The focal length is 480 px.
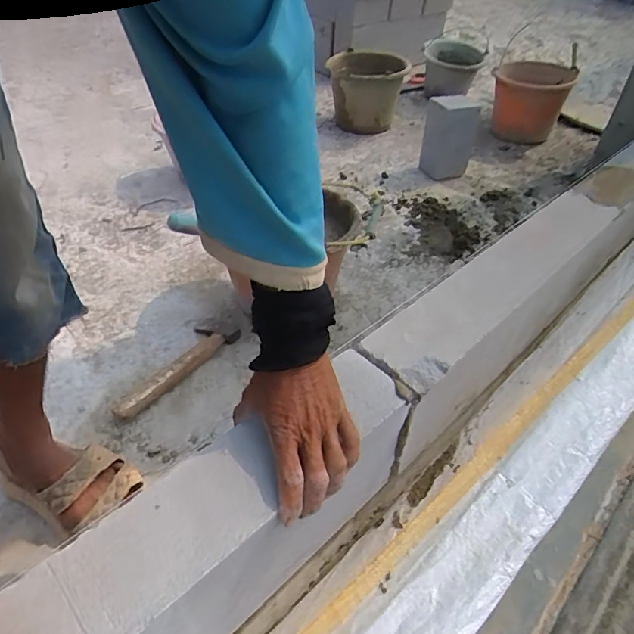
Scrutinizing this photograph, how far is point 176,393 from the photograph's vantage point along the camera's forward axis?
811mm

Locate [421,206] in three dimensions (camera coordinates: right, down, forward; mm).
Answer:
(271, -285, 1247)

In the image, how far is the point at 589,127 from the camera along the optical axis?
5.245ft

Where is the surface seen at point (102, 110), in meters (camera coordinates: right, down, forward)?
(-0.709, -0.684, 1.591)

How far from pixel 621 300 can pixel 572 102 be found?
149.6 cm

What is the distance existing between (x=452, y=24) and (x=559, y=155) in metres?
1.414

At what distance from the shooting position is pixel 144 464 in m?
0.717

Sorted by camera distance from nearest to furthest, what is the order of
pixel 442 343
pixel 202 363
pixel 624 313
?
pixel 442 343, pixel 624 313, pixel 202 363

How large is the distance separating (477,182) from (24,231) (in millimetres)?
1207

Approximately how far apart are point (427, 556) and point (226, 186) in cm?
45.7

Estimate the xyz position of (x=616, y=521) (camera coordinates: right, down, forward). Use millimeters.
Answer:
(724, 494, 1162)

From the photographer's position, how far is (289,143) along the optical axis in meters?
0.361

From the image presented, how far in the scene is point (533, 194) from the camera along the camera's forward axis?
4.134ft

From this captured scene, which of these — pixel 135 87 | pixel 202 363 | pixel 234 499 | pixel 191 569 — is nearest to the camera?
pixel 191 569

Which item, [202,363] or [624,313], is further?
[202,363]

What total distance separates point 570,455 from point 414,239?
0.656 meters

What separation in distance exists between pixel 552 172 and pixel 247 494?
4.427 feet

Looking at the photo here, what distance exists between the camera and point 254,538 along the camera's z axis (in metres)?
0.427

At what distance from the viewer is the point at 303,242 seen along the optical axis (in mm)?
397

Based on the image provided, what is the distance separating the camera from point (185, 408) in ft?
2.592

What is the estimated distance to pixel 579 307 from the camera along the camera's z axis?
3.095 ft

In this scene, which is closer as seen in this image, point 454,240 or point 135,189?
point 454,240
